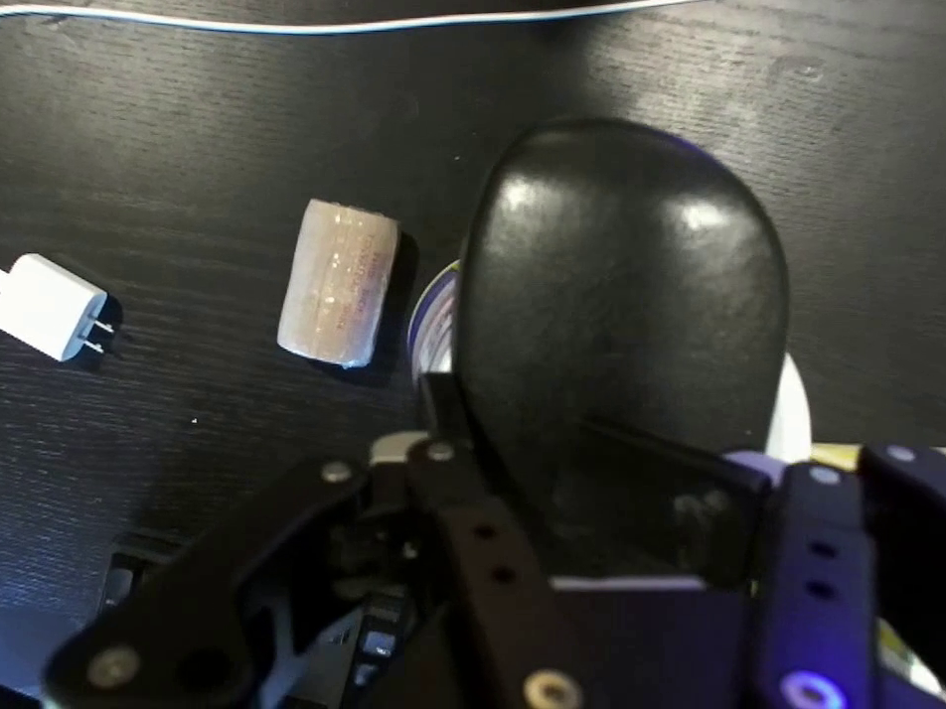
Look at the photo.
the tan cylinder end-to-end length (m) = 0.077
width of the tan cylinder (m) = 0.050
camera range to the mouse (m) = 0.149
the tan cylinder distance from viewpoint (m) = 0.361
